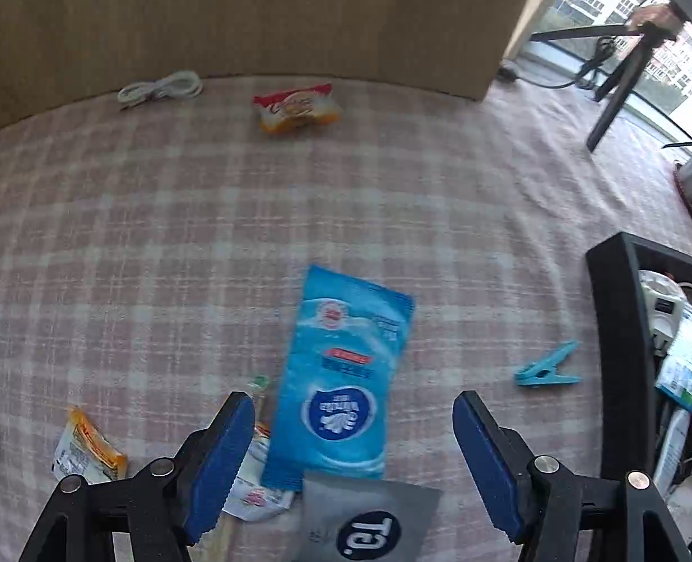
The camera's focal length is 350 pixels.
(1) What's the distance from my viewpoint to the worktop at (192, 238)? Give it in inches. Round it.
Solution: 8
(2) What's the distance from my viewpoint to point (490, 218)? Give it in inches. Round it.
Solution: 9
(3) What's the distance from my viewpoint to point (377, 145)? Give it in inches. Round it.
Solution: 9
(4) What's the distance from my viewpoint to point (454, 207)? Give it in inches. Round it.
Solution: 9
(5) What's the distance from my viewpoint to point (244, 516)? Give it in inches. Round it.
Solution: 6
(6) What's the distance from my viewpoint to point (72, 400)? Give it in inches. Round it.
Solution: 6
